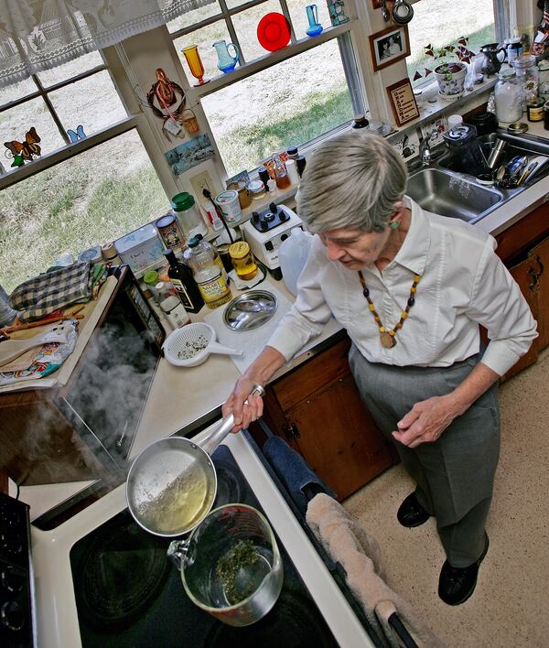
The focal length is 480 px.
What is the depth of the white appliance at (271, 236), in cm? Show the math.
Edges: (294, 211), (254, 255)
Actual size ≈ 22.6 cm
Size in the image = √((294 − 254)² + (255 − 211)²) = 59 px
Depth = focal length × actual size / size in the image = 480 × 22.6 / 59 = 183.9 cm
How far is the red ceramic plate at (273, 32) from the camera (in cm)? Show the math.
Edges: (273, 12), (273, 52)
Actual size ≈ 15.8 cm
Size in the image = 52 − 12 = 40 px
Depth = focal length × actual size / size in the image = 480 × 15.8 / 40 = 189.6 cm
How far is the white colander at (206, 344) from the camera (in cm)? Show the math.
Edges: (171, 365), (242, 351)
Actual size ≈ 24.7 cm
Size in the image = √((242 − 171)² + (365 − 351)²) = 72 px
Depth = focal length × actual size / size in the image = 480 × 24.7 / 72 = 164.7 cm
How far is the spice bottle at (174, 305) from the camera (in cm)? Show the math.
Edges: (157, 283), (183, 326)
Actual size ≈ 18.1 cm
Size in the image = √((183 − 157)² + (326 − 283)²) = 50 px
Depth = focal length × actual size / size in the image = 480 × 18.1 / 50 = 173.8 cm
